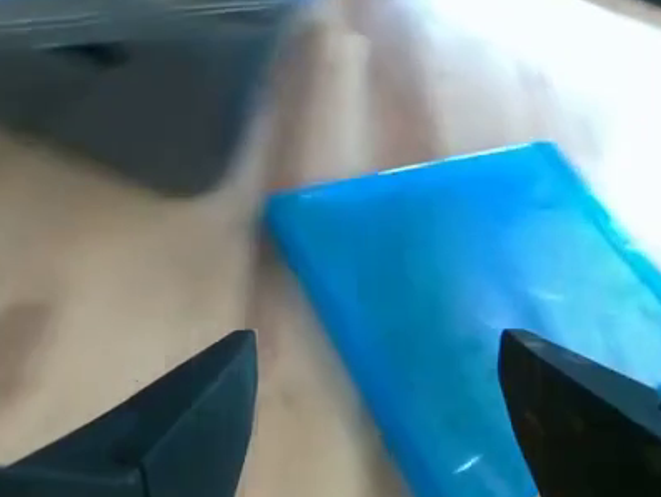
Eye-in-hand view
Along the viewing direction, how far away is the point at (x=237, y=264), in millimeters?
Looks like 203 millimeters.
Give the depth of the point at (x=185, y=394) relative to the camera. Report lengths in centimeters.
Its depth is about 8 centimeters.
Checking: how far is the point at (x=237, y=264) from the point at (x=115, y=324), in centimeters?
Close to 5 centimeters.
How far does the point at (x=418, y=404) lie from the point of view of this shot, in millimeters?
It's about 180 millimeters away.
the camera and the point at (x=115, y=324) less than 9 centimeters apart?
nope
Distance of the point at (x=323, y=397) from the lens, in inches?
It's about 7 inches away.
